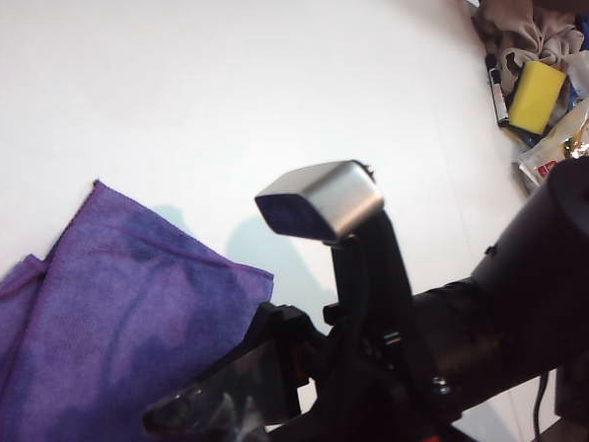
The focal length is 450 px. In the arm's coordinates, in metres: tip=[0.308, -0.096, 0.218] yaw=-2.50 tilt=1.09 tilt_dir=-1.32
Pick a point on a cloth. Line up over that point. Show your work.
Cloth: at (92, 331)
Where the gripper would land: (51, 437)
Offset right in the picture ~ 0.008 m
Offset up in the picture ~ 0.054 m
Picture right, in the arm's axes = (cos(yaw), sin(yaw)) = (cos(-2.50), sin(-2.50)) = (-0.801, -0.598)
Picture up, in the arm's axes = (-sin(yaw), cos(yaw)) = (0.598, -0.801)
Move = offset right * picture right + offset up * picture up = 0.008 * (-0.801, -0.598) + 0.054 * (0.598, -0.801) = (0.026, -0.048) m
Target = tip + move = (0.308, -0.096) + (0.026, -0.048) = (0.334, -0.144) m
Distance to move = sqrt(0.026**2 + (-0.048)**2) = 0.055 m
Lined up to begin with (within 0.02 m)? 0.055 >= 0.02, so no
